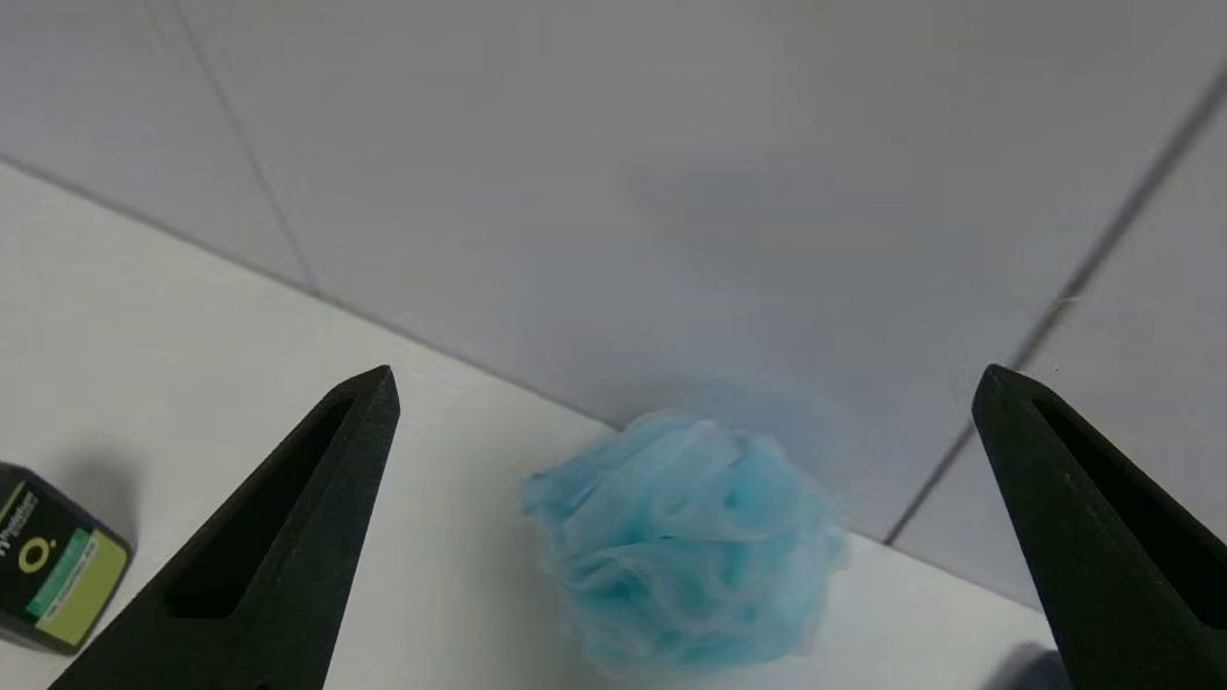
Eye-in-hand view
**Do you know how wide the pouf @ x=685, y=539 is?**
5.5in

